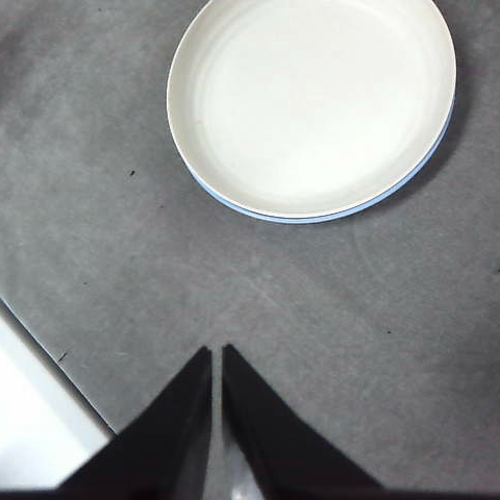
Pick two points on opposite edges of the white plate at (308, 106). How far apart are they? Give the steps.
True span ≈ 19.8 cm
Edges: (168, 111), (450, 111)
Span in pixels = 450 − 168 = 282 px
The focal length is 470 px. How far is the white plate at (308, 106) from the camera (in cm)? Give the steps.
Distance from the camera = focal length × true span ÷ span in pixels = 470 × 19.8 ÷ 282 = 33.0 cm
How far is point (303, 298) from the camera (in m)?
0.326
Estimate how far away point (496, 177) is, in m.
0.313
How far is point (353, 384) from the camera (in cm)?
30.2
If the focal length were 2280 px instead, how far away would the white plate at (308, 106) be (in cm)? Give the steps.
Distance from the camera = focal length × true span ÷ span in pixels = 2280 × 19.8 ÷ 282 = 160.1 cm
